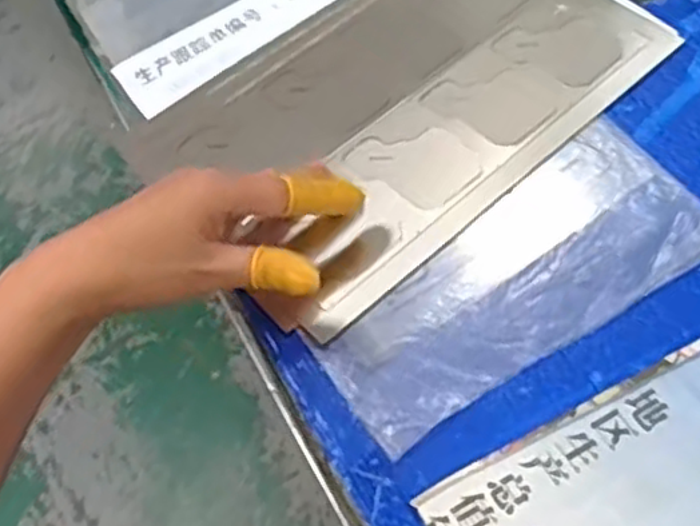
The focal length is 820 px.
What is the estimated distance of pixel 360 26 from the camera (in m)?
0.531

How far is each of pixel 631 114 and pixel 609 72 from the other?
0.032m

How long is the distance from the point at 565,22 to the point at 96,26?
0.313 metres

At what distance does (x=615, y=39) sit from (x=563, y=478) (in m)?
0.280

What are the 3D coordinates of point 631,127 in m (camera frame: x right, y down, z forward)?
(0.165, -0.080, 0.474)

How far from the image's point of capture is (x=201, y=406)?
122.3cm

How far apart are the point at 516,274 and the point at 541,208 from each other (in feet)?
0.146

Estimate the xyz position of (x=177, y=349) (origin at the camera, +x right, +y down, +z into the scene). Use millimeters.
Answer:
(-268, 133, 1278)

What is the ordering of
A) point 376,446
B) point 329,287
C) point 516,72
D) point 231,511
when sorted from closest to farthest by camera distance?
1. point 376,446
2. point 329,287
3. point 516,72
4. point 231,511

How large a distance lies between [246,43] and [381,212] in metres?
0.167

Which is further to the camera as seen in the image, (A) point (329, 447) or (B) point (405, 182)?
(B) point (405, 182)

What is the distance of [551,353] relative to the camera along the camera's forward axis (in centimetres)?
41.0

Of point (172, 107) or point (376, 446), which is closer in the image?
point (376, 446)

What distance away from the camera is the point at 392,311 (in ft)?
1.409

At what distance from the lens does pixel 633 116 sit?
0.477 m

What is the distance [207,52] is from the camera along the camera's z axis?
21.11 inches

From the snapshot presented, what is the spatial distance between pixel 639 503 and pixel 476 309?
0.122 m

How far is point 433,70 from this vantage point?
0.510 metres

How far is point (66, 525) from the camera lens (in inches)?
45.76

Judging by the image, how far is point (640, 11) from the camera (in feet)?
1.709

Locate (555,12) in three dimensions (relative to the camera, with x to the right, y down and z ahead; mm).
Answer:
(133, -163, 525)

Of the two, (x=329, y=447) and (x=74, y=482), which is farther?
(x=74, y=482)

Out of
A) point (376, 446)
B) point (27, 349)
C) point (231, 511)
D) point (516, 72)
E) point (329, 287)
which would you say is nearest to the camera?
point (27, 349)
